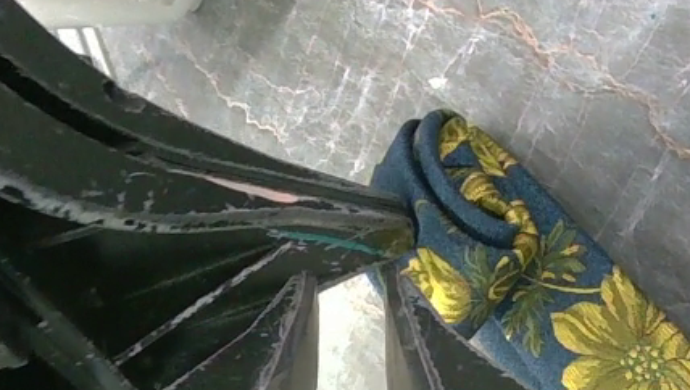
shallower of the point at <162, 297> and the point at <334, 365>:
The point at <162, 297>.
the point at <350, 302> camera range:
249 millimetres.
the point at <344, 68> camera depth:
263 millimetres.
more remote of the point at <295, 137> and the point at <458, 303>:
The point at <295, 137>.
